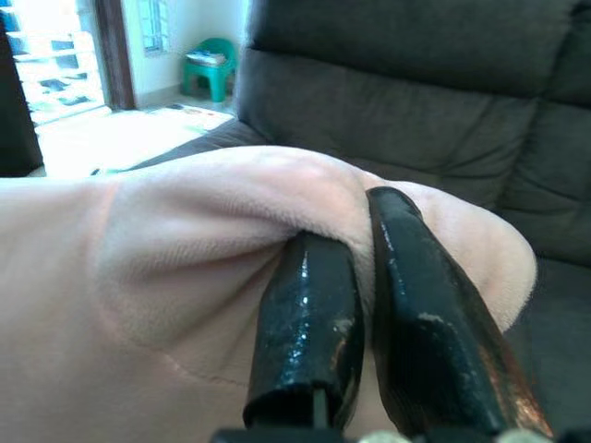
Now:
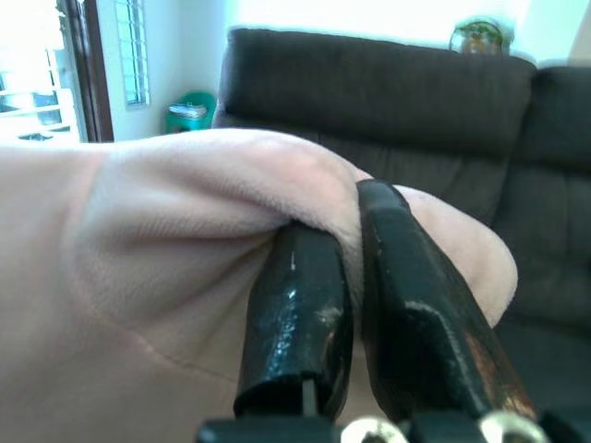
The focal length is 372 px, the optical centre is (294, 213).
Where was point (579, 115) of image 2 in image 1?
out of view
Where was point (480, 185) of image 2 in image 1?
[507, 123]
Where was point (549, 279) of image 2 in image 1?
[570, 217]
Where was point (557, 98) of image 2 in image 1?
out of view
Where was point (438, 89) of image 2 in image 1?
[471, 19]
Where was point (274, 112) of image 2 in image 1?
[301, 46]
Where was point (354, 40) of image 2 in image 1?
out of view
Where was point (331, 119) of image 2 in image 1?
[358, 53]
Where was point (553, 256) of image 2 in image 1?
[576, 194]
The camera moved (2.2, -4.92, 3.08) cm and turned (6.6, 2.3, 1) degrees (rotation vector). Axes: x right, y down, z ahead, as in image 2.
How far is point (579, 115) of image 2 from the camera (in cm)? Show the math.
In image 1: out of view, so can't triangulate
Depth ≈ 73.6 cm
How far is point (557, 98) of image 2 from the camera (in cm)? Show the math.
In image 1: out of view, so can't triangulate
Depth ≈ 74.8 cm
